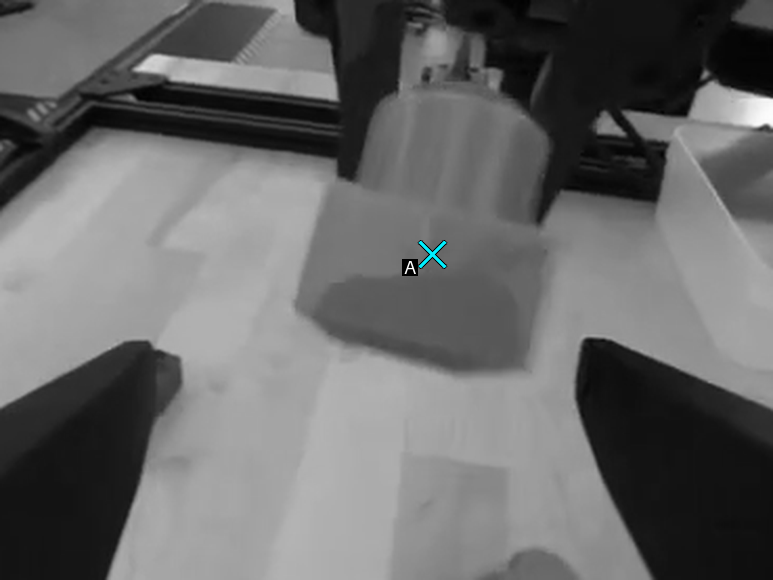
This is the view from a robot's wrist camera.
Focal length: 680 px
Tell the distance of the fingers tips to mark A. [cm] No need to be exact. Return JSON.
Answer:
{"estimate_cm": 3}
